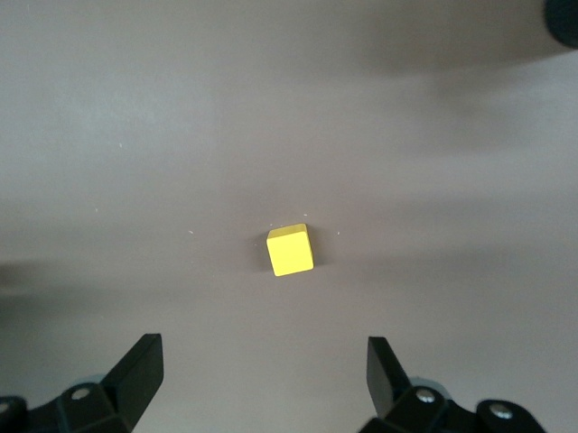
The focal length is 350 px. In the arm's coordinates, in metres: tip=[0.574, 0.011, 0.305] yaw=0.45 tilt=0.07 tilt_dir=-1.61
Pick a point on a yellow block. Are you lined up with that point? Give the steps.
Yellow block: pixel (287, 243)
Where the gripper would land: (288, 221)
Gap right in the image ≈ 0.001 m
Gap up in the image ≈ -0.017 m
Image right, in the arm's axes = (cos(yaw), sin(yaw)) = (cos(0.45), sin(0.45)) = (0.900, 0.435)
Image up, in the arm's axes = (-sin(yaw), cos(yaw)) = (-0.435, 0.900)
Move = gap right × image right + gap up × image up = 0.001 × (0.900, 0.435) + (-0.017) × (-0.435, 0.900) = (0.008, -0.015) m
New position = tip + move = (0.574, 0.011) + (0.008, -0.015) = (0.582, -0.004) m
Length of the move = √(0.008² + (-0.015)²) = 0.017 m
Lined up (within 0.02 m)? 0.017 < 0.02, so yes
